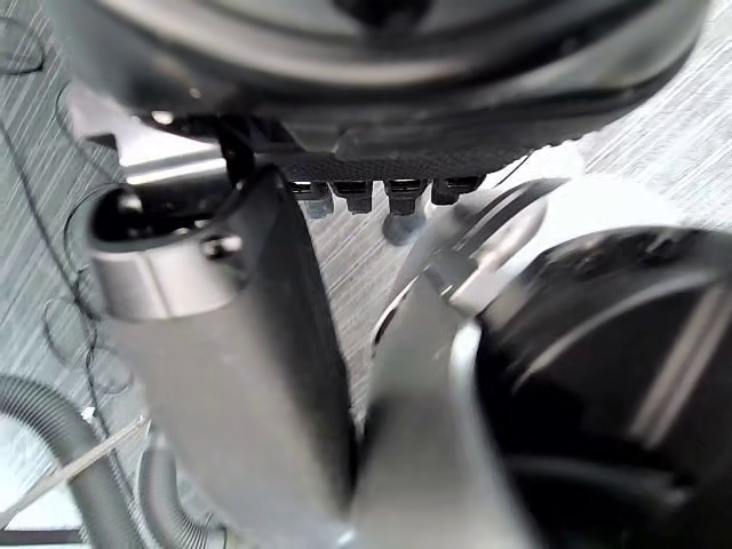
Operator: Quick one: the spot at pixel (x=448, y=386) nearer the lens than the spot at pixel (x=539, y=252)? True or false?
Robot: true
Operator: Please compute the straight-line distance between the spot at pixel (x=541, y=262) and the spot at pixel (x=532, y=93).
Robot: ~9.4 centimetres
Operator: Work out whether the spot at pixel (x=446, y=366) or the spot at pixel (x=700, y=130) is the more distant one.
Robot: That's the spot at pixel (x=700, y=130).
Operator: Estimate the camera's range to the spot at pixel (x=532, y=93).
Robot: Its depth is about 4.8 centimetres.
Operator: What's the camera's distance to the spot at pixel (x=498, y=356)?
Robot: About 12.7 centimetres from the camera.
Operator: does the spot at pixel (x=541, y=262) sit further than 30 centimetres away from the lens
True or false?
Robot: false
Operator: Say how far the spot at pixel (x=700, y=130) is from the spot at pixel (x=448, y=386).
Robot: Looks like 72.2 centimetres.
Operator: What distance separates the spot at pixel (x=446, y=366) from the spot at pixel (x=539, y=252)?
Robot: approx 7.9 centimetres
